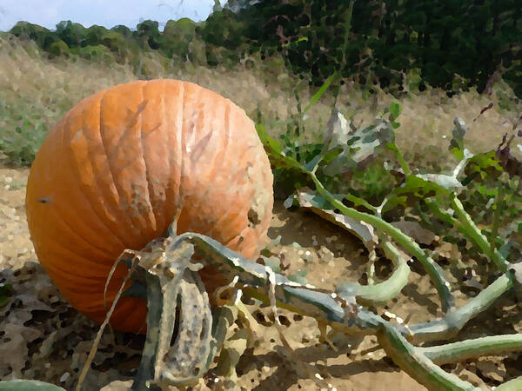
### distance camera the green leaf at (458, 138)
Roughly 136.1 cm

### Can the hand, opened 50 cm, get around the pumpkin at (143, 187)? True or false?
True

### Please report the distance between the lens and the thick green stalk at (400, 241).
Roughly 118.4 cm

### Guess how far the pumpkin at (143, 187) is from the lens.
Roughly 91.9 cm

